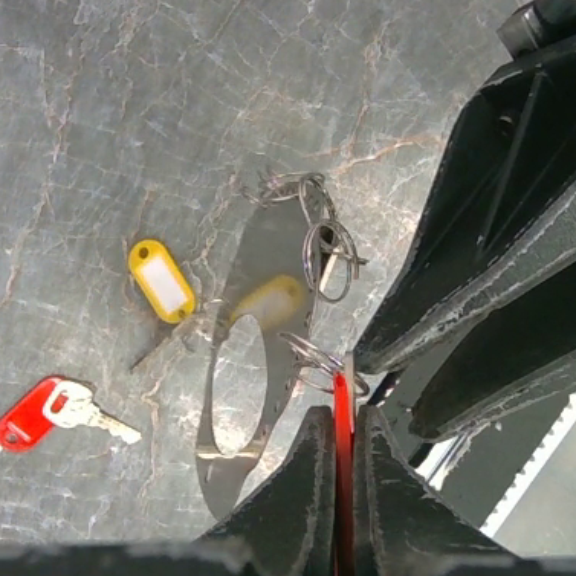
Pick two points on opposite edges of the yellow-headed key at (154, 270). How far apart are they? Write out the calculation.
True size ~ 4.7 cm
Edges: (138, 243), (184, 319)
Apparent size = sqrt((184 - 138)**2 + (319 - 243)**2) = 89 px
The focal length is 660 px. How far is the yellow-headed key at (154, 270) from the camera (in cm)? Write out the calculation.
Distance = focal length * true size / apparent size = 660 * 4.7 / 89 = 34.9 cm
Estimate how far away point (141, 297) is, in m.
0.356
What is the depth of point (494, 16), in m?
0.382
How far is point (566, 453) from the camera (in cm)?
45.3
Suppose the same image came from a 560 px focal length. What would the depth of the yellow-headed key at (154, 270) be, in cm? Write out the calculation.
Distance = focal length * true size / apparent size = 560 * 4.7 / 89 = 29.6 cm
